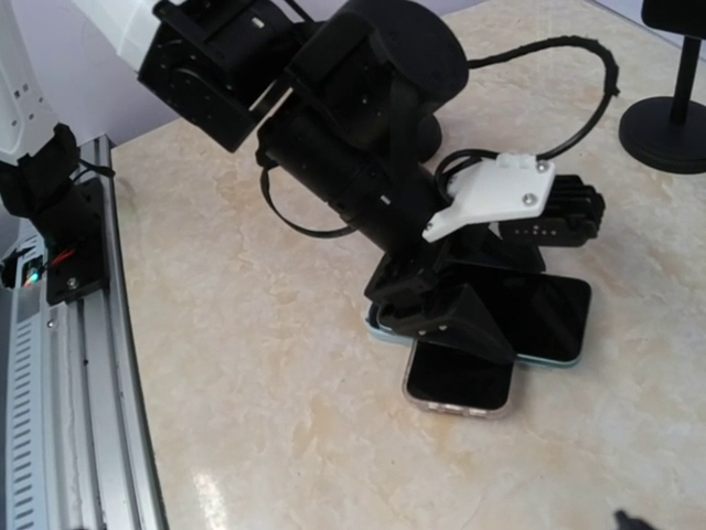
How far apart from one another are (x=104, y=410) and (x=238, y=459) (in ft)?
0.442

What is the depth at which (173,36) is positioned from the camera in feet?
0.893

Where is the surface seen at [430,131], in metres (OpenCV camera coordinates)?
(0.086, -0.138, 0.570)

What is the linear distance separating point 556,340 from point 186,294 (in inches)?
12.70

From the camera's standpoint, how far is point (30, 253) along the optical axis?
0.609m

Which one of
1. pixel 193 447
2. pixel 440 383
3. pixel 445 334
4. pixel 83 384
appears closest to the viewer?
pixel 445 334

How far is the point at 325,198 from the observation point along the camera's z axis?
0.328 m

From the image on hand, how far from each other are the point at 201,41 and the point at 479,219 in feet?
0.559

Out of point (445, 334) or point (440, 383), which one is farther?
point (440, 383)

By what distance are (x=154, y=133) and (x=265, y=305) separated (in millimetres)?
378

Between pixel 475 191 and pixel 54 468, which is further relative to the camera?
pixel 54 468

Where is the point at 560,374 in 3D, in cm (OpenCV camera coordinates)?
(14.9, 7.7, 37.7)

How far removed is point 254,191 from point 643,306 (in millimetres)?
391

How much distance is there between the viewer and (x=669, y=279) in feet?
1.337

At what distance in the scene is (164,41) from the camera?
0.277 meters

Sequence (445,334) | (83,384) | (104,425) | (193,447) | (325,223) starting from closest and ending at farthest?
(445,334) < (193,447) < (104,425) < (83,384) < (325,223)

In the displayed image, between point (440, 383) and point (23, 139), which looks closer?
point (440, 383)

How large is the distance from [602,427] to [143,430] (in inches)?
13.31

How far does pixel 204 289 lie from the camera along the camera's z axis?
1.658 feet

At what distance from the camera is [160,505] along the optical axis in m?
0.374

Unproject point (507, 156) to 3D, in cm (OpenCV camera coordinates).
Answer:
(8.8, -6.0, 29.9)

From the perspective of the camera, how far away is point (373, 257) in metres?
0.488

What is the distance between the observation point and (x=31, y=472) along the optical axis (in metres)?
0.406
